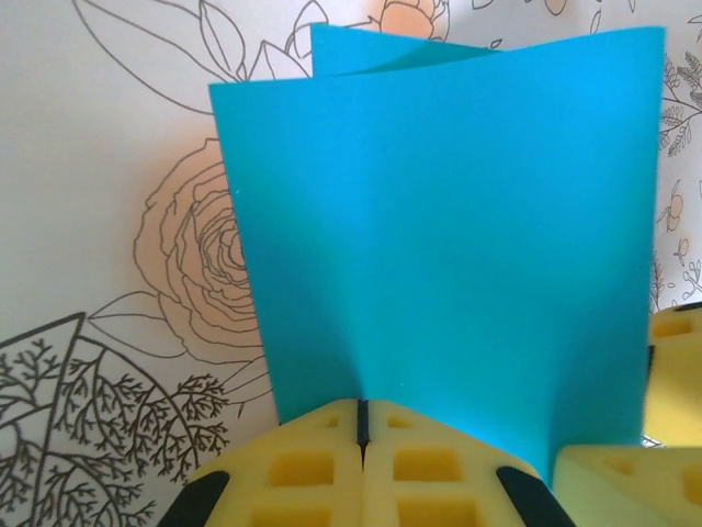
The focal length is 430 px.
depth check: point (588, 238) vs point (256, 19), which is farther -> point (588, 238)
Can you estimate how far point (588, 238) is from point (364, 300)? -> 55 millimeters
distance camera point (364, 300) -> 88 millimeters
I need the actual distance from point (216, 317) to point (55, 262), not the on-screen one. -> 26 millimeters
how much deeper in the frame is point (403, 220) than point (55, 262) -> 26 millimeters
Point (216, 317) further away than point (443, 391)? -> no
